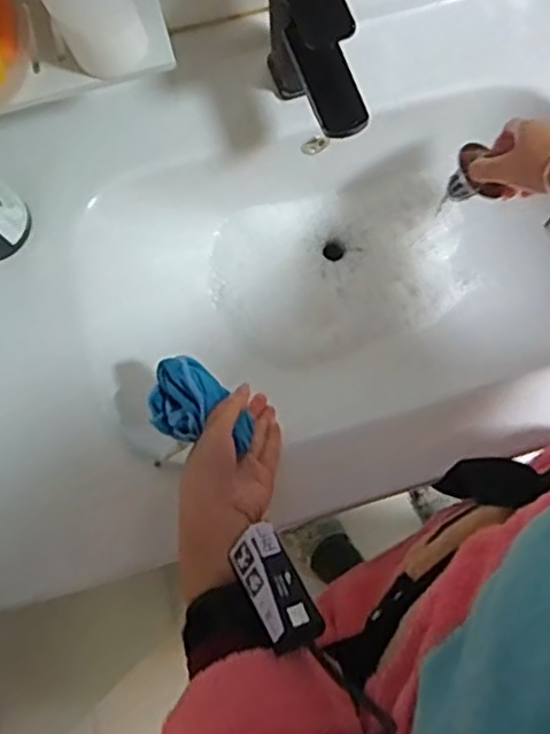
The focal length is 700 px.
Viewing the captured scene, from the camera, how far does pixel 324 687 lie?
42.6 cm

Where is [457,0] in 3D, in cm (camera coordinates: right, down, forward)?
(19.9, -39.7, 70.2)

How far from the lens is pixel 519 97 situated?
67.3 centimetres

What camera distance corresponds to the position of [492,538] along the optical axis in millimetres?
409

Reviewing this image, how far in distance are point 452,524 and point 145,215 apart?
1.375 ft

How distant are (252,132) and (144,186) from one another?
0.416 ft

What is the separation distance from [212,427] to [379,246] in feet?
1.057

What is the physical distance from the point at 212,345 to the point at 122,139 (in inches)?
9.02

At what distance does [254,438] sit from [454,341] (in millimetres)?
260

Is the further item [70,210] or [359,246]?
[359,246]

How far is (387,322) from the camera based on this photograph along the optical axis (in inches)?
29.78

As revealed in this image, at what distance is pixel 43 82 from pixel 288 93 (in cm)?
24.3

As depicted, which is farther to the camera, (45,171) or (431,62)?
(431,62)

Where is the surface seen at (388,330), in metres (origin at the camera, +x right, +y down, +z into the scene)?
(0.123, -0.043, 0.755)

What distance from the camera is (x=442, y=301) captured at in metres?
0.752

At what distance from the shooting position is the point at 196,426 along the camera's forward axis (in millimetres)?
578

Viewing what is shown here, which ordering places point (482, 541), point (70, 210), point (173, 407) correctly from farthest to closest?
1. point (70, 210)
2. point (173, 407)
3. point (482, 541)

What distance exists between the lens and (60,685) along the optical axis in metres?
0.936

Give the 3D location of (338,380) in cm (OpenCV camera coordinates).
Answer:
(6.7, 1.1, 74.3)

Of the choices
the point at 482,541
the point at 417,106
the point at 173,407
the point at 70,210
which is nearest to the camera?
the point at 482,541

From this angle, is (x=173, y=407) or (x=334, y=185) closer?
(x=173, y=407)

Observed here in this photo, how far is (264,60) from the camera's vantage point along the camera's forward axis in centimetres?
66.2

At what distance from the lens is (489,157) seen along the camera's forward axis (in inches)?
23.31
